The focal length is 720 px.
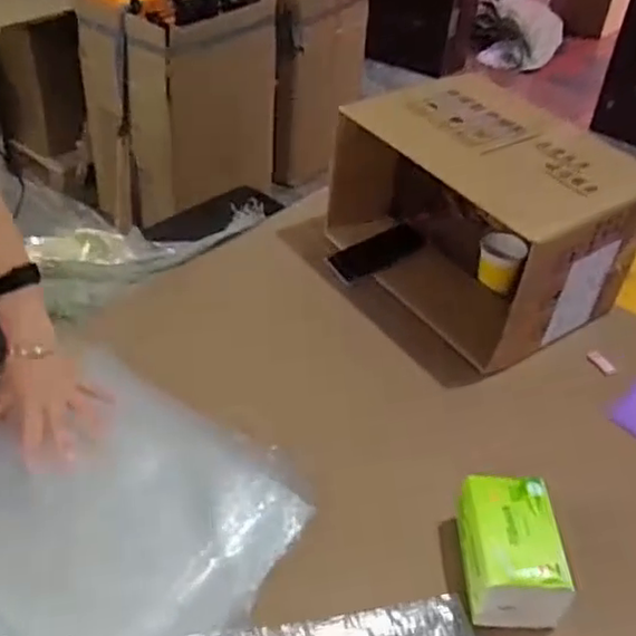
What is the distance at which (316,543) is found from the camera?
1.06 m

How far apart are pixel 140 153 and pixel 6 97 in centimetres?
49.4

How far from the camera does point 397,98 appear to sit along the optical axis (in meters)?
1.05

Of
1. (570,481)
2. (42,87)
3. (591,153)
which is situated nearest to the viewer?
(570,481)

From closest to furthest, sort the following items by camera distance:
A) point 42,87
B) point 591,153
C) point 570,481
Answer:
point 570,481 < point 591,153 < point 42,87

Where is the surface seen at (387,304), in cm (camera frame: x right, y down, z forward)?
(10.4, -2.1, 108.0)

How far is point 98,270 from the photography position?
3.539 ft

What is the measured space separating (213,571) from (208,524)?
0.05 metres

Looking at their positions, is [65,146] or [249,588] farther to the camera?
[65,146]

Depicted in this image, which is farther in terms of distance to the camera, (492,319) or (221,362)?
(221,362)

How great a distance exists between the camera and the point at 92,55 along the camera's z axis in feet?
6.04

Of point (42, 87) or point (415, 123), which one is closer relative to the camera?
point (415, 123)

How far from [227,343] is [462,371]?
0.37m

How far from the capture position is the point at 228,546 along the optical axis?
765 mm

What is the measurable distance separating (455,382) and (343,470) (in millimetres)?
217

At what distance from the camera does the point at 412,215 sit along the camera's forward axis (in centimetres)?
113.9

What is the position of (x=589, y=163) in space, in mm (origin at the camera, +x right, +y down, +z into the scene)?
(368, -209, 973)

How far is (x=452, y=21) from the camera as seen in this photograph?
2.62m

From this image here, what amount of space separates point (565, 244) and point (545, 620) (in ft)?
1.40

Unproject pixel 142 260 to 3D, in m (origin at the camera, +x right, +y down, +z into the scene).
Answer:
(-0.285, -0.093, 1.178)

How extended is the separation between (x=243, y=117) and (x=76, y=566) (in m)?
1.62

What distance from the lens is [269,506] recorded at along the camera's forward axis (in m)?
0.81

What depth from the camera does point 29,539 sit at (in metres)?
0.74
